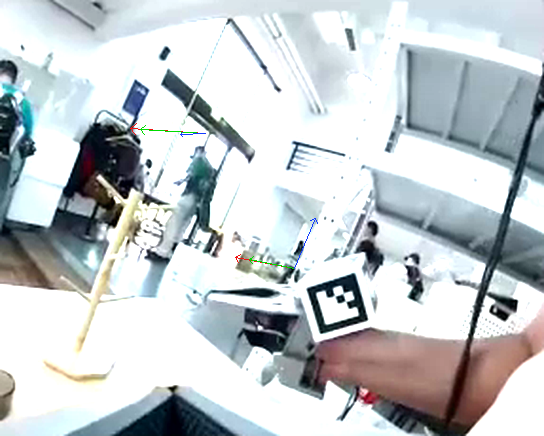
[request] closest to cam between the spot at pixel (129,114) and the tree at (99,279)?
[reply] the tree at (99,279)
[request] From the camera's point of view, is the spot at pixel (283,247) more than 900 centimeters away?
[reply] no
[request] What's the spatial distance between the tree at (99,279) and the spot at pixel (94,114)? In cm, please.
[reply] around 347 centimeters
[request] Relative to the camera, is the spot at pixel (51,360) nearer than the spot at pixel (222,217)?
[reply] yes
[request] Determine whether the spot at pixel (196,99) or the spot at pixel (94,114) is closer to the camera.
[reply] the spot at pixel (94,114)
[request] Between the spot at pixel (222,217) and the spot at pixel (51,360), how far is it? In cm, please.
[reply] around 584 centimeters
